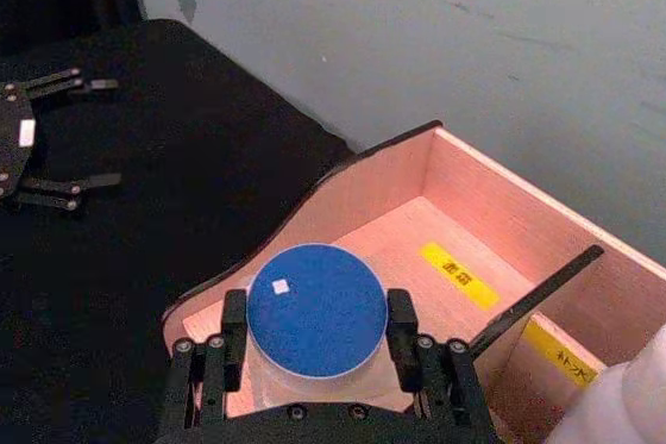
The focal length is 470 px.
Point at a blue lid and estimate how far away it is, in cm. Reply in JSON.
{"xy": [316, 308], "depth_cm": 15.2}
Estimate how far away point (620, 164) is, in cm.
27.6
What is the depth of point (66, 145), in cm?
51.3
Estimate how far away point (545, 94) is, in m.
0.30
